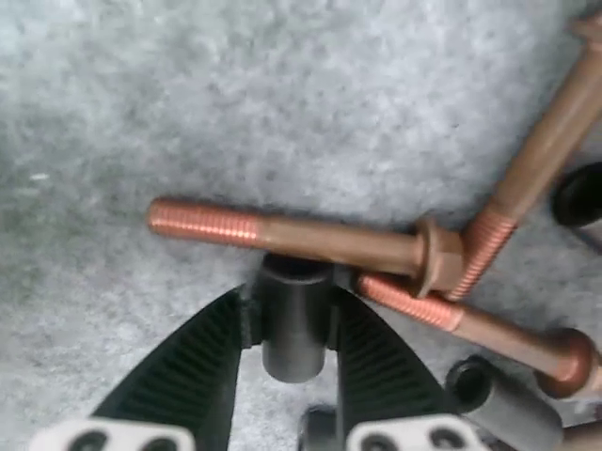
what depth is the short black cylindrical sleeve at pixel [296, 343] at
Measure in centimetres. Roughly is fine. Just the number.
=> 11
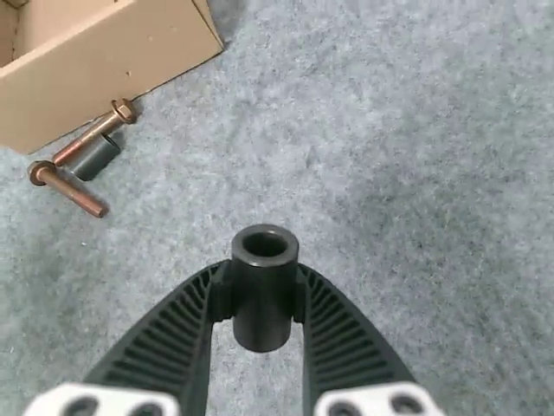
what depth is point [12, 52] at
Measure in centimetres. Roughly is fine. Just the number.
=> 35
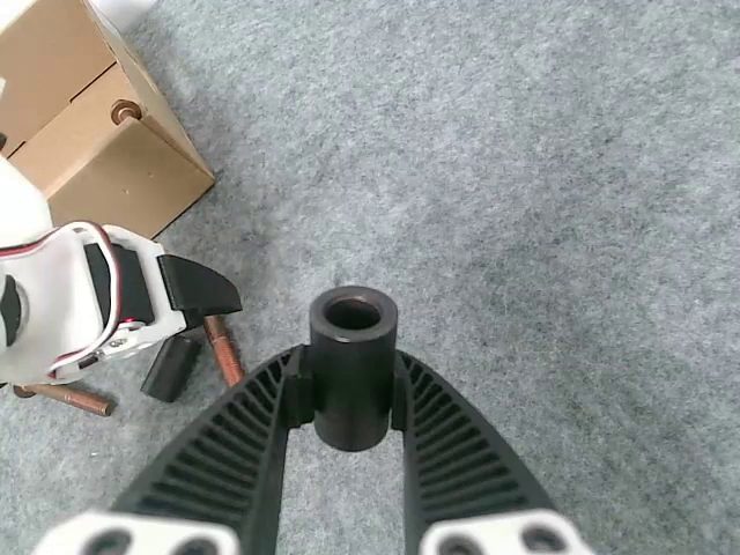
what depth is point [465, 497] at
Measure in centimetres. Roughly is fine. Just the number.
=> 8
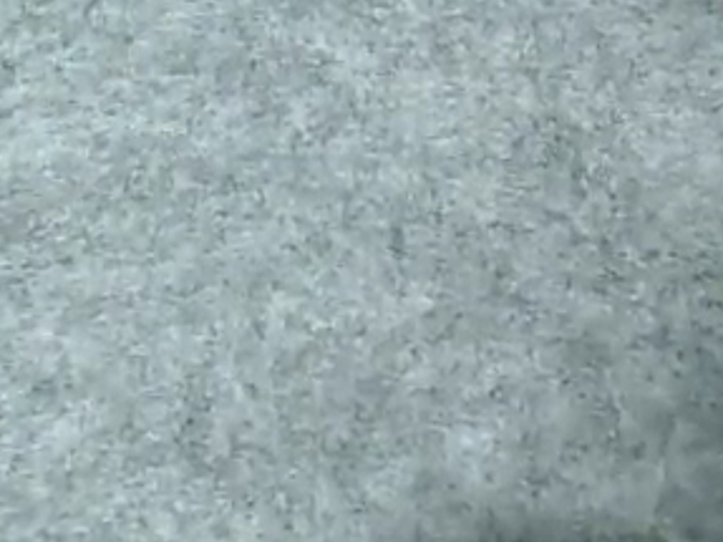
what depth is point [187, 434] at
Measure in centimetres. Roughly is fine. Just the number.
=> 18
